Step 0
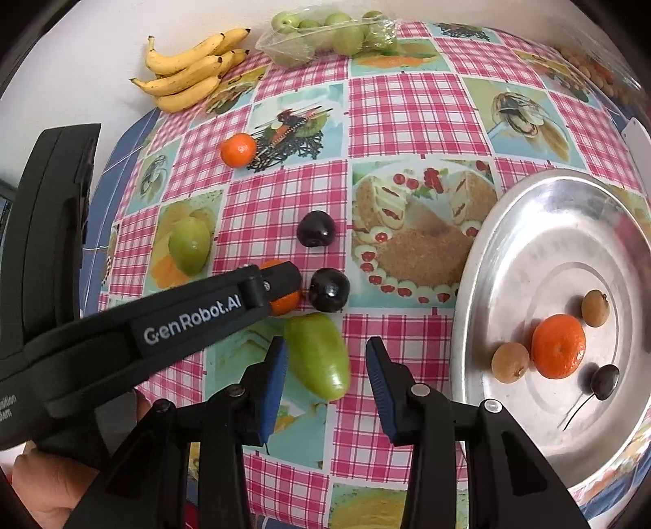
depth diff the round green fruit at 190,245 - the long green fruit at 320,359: 7.0 cm
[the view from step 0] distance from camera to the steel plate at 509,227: 12.2 cm
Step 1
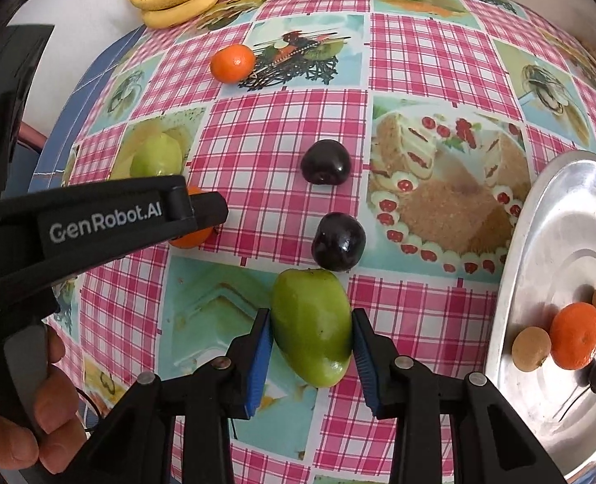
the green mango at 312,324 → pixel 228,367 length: 3.9 cm
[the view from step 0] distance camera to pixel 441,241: 15.5 cm
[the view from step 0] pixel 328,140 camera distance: 20.1 cm
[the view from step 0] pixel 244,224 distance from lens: 20.9 cm
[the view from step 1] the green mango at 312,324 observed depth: 9.8 cm
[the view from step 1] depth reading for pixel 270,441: 11.8 cm
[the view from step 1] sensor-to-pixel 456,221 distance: 12.0 cm
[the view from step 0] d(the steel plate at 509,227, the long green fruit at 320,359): 13.8 cm
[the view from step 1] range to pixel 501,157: 11.7 cm
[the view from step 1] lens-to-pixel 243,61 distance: 15.4 cm
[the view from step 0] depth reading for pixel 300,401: 16.2 cm
